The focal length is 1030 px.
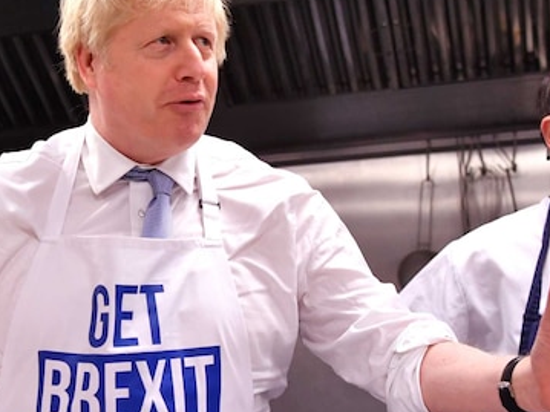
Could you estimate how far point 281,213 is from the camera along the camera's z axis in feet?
5.42

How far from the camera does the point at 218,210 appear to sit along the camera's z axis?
1.63m

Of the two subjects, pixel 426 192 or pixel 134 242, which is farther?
pixel 426 192

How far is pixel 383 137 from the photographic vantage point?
11.4 ft

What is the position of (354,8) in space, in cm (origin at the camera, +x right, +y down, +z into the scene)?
(22, -56, 302)

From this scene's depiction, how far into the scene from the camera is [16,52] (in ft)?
10.7

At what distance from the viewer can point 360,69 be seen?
3199 millimetres

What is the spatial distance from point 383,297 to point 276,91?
67.7 inches

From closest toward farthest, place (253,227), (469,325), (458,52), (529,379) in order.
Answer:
(529,379)
(253,227)
(469,325)
(458,52)

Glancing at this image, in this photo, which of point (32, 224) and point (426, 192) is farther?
point (426, 192)

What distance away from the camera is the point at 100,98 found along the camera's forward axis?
62.9 inches

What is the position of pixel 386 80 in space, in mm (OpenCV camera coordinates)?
(336, -382, 3222)

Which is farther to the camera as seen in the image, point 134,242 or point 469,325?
point 469,325

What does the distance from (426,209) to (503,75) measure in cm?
51

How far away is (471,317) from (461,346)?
816 millimetres

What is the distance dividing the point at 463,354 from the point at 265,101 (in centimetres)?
189

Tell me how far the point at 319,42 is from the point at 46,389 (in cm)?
185

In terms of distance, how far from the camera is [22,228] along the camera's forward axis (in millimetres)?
1571

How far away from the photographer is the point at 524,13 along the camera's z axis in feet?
9.91

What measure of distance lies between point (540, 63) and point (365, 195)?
70 cm

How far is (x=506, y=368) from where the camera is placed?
1.42 meters

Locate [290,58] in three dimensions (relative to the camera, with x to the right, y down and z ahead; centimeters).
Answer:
(4, -45, 318)

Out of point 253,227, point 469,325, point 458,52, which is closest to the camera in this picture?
point 253,227
